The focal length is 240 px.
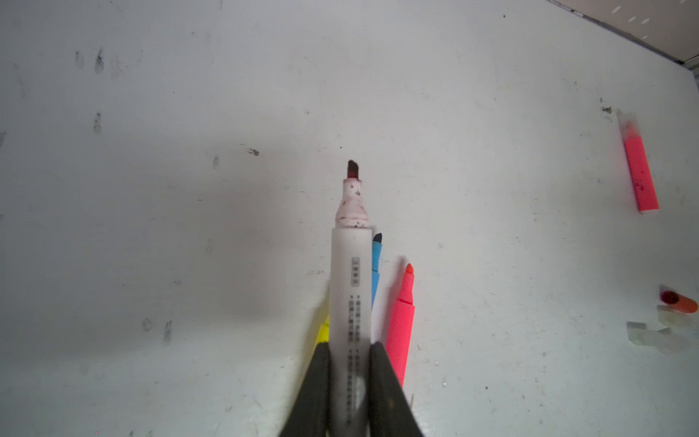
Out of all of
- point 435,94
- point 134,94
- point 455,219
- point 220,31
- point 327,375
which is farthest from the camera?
point 435,94

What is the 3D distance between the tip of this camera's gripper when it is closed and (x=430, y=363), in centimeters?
11.7

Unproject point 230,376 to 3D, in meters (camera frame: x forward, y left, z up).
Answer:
(0.138, 0.066, -0.085)

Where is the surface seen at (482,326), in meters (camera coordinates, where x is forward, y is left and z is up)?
(0.201, -0.110, -0.086)

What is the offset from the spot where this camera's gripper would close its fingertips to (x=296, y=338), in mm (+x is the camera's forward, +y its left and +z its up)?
(58, 31, -22)

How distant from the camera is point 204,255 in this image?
0.476 feet

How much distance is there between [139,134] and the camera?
146 millimetres

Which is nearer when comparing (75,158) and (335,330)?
(335,330)

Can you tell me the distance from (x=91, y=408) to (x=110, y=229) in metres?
0.081

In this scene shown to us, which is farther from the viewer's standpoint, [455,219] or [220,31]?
[455,219]

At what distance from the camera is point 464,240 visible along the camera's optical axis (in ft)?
0.693

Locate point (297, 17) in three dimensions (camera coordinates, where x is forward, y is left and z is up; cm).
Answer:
(19.9, 4.1, 14.8)

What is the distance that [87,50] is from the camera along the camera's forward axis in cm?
14.6

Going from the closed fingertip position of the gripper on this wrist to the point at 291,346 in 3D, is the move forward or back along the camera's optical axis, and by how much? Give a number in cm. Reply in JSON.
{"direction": "forward", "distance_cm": 5.6}

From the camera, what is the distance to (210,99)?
164mm

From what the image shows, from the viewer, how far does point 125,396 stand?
122 millimetres

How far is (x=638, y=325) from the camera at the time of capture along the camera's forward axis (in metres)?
0.269

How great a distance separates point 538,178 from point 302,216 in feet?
0.826

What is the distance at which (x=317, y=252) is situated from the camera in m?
0.167

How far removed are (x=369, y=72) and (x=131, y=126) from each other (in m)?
0.174

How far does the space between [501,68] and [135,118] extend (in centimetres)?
34.1

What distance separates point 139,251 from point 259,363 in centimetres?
8.9

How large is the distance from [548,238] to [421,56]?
211mm

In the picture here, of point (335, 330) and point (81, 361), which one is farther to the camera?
point (81, 361)

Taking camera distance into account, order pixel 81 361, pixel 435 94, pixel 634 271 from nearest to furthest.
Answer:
pixel 81 361 → pixel 435 94 → pixel 634 271

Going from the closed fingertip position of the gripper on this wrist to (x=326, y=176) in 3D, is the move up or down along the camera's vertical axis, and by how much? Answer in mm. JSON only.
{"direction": "up", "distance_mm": 76}

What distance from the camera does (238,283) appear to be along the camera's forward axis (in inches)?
5.82
